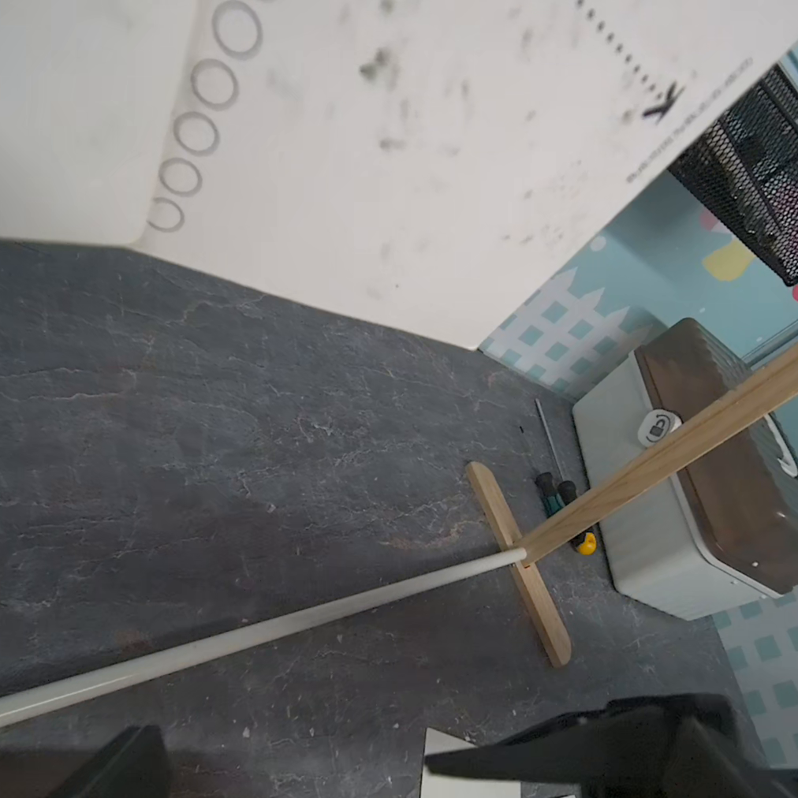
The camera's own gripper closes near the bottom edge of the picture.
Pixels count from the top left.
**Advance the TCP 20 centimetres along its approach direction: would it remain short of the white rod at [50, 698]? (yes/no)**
No

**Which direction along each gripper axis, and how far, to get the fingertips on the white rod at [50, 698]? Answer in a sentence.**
Move the gripper 7.7 inches left, 5.9 inches down and 5.4 inches forward.

